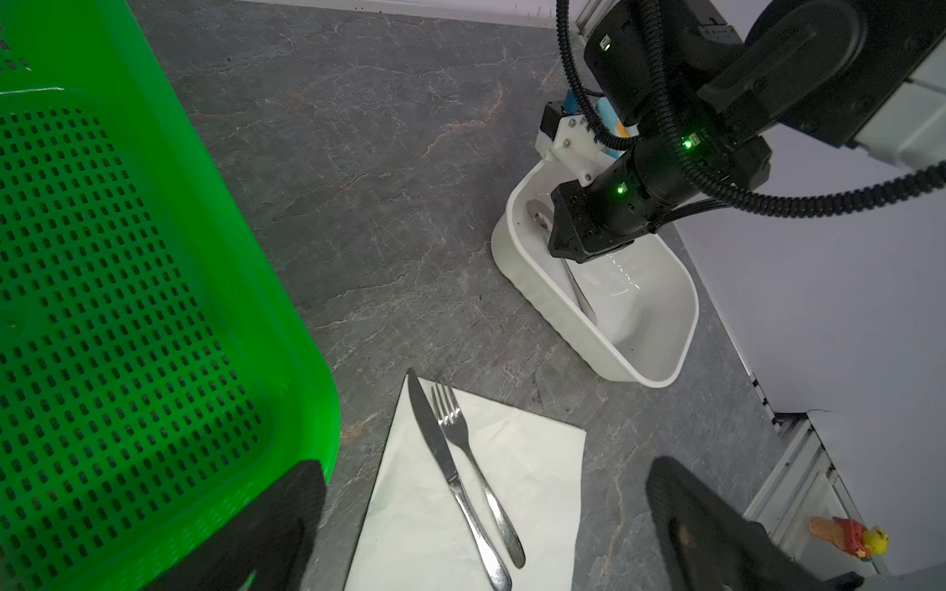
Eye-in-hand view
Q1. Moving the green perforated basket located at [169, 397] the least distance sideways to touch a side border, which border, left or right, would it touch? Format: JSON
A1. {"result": "left"}

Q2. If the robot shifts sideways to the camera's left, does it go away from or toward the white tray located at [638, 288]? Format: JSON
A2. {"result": "away from"}

